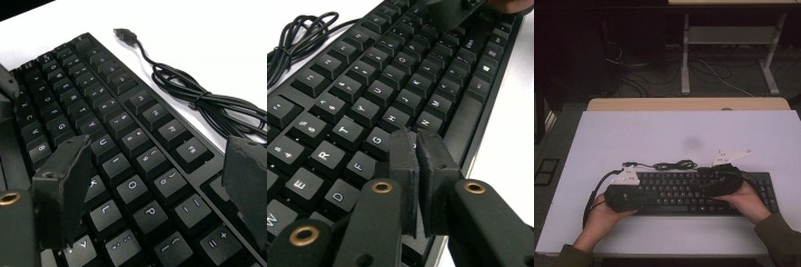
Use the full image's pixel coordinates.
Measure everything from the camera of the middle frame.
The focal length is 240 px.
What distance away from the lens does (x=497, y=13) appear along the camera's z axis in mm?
255

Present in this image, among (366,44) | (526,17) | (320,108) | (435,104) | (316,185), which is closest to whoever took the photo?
(316,185)

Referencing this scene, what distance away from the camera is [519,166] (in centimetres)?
17.0

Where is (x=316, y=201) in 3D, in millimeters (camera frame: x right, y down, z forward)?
(-41, 33, 115)

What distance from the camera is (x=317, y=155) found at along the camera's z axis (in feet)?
0.410

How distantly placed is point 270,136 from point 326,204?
4.9 centimetres

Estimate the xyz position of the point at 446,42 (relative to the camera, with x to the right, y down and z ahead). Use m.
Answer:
(0.039, -0.076, 0.204)

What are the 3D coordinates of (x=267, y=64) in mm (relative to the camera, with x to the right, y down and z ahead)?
(-98, -51, 173)

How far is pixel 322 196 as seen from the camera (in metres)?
0.117

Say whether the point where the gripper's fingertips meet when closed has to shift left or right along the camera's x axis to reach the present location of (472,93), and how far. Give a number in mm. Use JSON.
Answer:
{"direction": "right", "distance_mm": 47}

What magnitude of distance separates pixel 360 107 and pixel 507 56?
15.0 cm

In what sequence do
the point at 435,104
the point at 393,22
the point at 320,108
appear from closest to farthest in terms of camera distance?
the point at 320,108 < the point at 435,104 < the point at 393,22

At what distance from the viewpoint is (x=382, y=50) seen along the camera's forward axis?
185 mm

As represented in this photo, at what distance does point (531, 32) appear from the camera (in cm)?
27.9

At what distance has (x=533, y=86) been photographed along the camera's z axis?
8.86 inches

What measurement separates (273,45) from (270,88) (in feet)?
0.172

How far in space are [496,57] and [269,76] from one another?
18.1 centimetres

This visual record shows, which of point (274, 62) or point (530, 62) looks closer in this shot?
point (274, 62)

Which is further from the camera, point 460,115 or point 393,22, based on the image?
point 393,22

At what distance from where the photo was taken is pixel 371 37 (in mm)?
193

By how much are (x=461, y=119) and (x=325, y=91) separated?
0.295 ft

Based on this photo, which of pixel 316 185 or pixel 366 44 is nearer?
pixel 316 185

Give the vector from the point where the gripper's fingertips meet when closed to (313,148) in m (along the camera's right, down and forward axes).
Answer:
(-0.053, 0.001, 0.017)

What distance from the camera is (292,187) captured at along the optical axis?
0.113 meters

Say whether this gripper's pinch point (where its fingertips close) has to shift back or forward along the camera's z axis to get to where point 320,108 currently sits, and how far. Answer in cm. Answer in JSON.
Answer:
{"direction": "forward", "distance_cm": 2.7}

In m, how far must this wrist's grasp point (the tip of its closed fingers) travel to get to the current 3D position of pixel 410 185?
0.045
